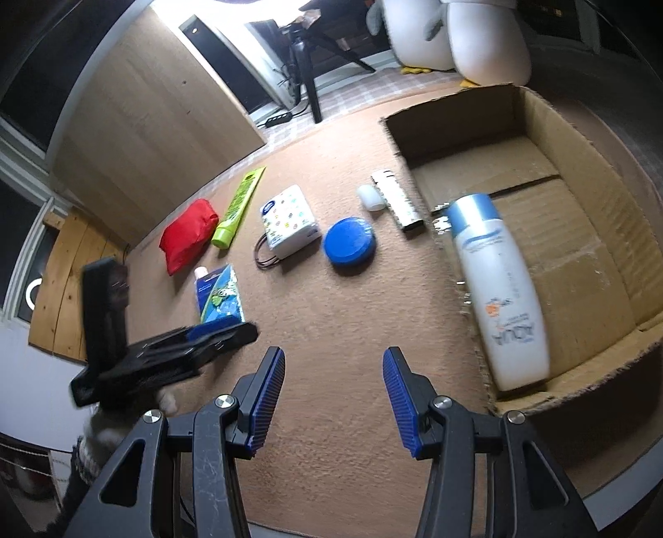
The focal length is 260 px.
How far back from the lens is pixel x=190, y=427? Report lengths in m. 0.065
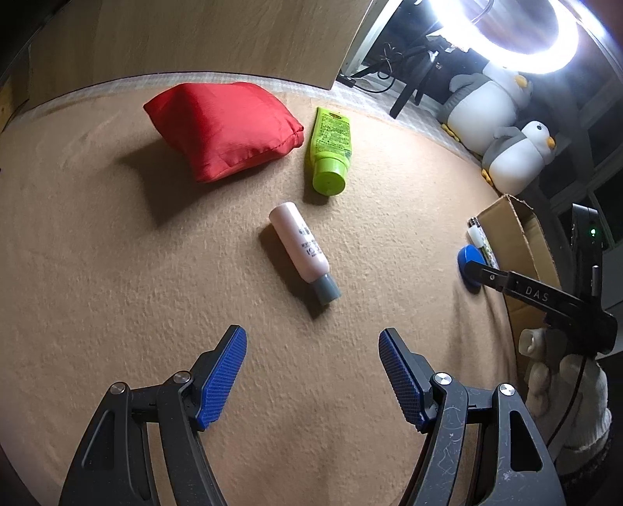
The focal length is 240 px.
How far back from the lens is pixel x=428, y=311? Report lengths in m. 0.195
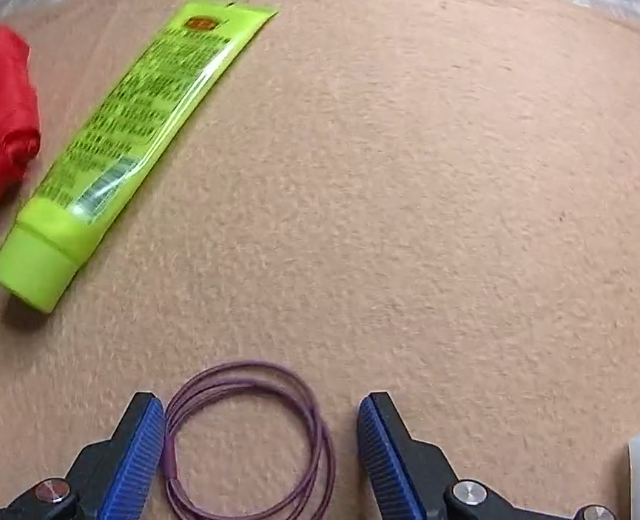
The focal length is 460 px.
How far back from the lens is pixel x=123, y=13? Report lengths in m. 0.195
